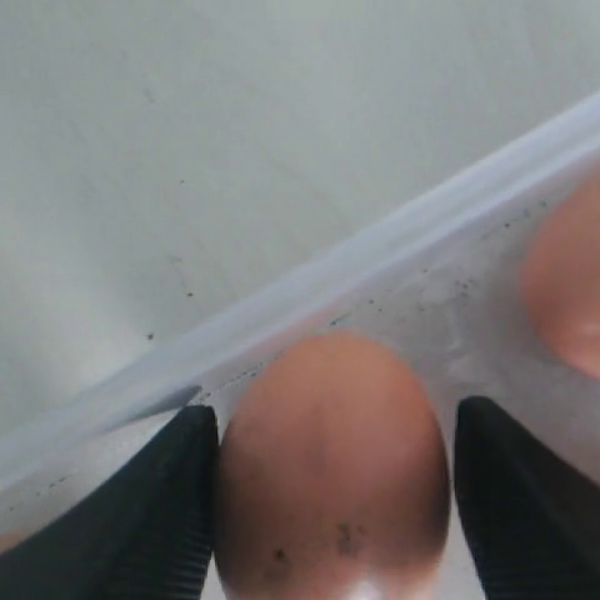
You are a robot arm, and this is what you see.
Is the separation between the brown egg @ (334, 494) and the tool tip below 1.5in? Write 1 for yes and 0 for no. 1
